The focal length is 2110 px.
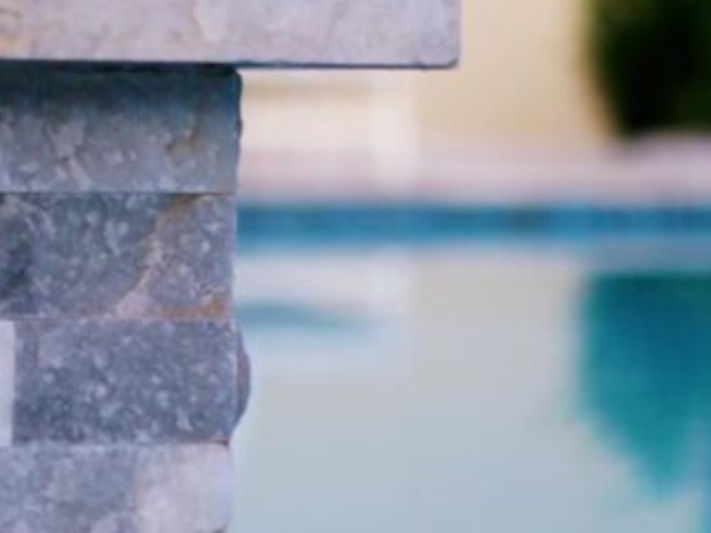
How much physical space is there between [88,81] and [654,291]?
225 inches

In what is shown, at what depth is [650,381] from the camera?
16.3 feet

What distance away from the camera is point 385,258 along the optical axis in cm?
777

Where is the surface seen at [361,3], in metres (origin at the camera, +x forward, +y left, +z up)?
(1.35, 0.00, 0.17)

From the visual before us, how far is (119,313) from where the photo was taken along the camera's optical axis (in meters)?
1.37

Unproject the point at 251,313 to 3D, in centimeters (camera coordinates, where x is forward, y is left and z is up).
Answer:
(588, 29, -13)

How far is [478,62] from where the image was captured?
10972 mm

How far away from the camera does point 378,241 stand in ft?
27.1

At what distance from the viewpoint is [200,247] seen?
138 cm

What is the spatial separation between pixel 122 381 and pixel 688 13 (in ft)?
30.8

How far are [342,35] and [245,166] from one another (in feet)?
27.9

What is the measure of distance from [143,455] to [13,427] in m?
0.09

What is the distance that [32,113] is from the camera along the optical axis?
1.35 meters

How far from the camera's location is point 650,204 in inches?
344

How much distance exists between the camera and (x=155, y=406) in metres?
1.38

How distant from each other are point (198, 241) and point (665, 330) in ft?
15.4

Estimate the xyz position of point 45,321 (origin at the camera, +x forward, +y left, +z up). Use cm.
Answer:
(136, 20, -4)
